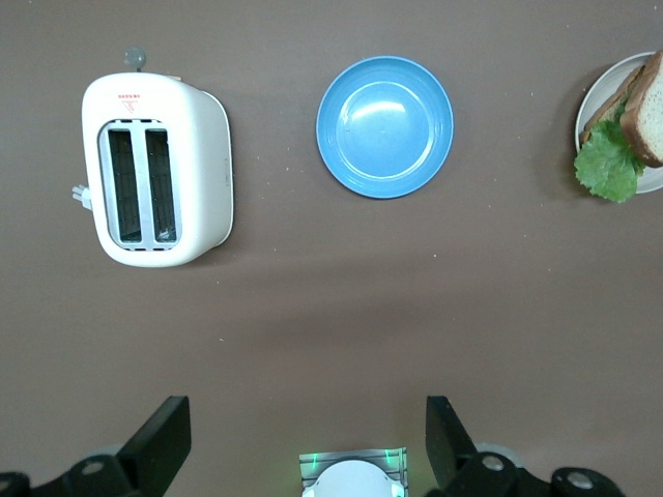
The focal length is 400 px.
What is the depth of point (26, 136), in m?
0.597
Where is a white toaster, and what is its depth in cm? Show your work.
Pixel: (157, 197)
Opposite edges: (153, 74), (153, 266)
Apparent size = 266 - 74 = 192 px
Actual size ≈ 21.8 cm
Depth = focal length · actual size / apparent size = 400 · 21.8 / 192 = 45.4 cm
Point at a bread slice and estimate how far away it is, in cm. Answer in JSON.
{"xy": [606, 113], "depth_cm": 57.5}
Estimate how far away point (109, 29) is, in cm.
56.7
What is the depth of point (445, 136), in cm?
58.4
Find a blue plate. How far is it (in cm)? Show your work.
Pixel: (385, 116)
Opposite edges: (335, 176), (435, 77)
Apparent size = √((435 - 335)² + (176 - 77)²) = 141 px
Actual size ≈ 19.7 cm
Depth = focal length · actual size / apparent size = 400 · 19.7 / 141 = 55.9 cm
